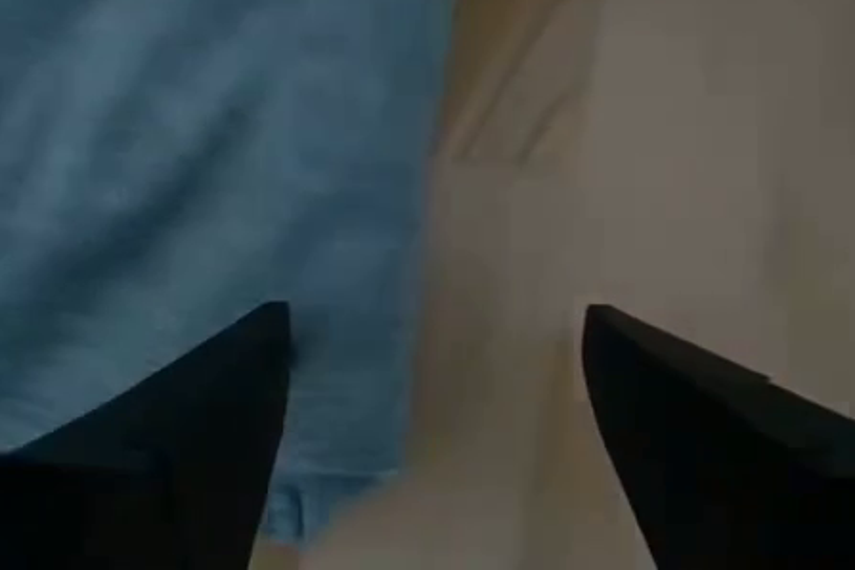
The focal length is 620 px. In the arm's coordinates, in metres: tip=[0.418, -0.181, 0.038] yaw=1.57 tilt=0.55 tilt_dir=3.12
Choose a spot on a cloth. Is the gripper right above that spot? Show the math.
Cloth: pixel (111, 65)
Where the gripper would land: (439, 344)
Gap right in the image ~ -0.073 m
Gap up in the image ~ 0.061 m
Image right, in the arm's axes = (cos(yaw), sin(yaw)) = (cos(1.57), sin(1.57)) = (0.001, 1.000)
Image up, in the arm's axes = (-sin(yaw), cos(yaw)) = (-1.000, 0.001)
Move = gap right * image right + gap up * image up = -0.073 * (0.001, 1.000) + 0.061 * (-1.000, 0.001) = (-0.061, -0.073) m
Goal = tip + move = (0.418, -0.181) + (-0.061, -0.073) = (0.357, -0.254) m
Distance to move = sqrt((-0.061)**2 + (-0.073)**2) = 0.095 m
Lined up (within 0.02 m)? 0.095 >= 0.02, so no
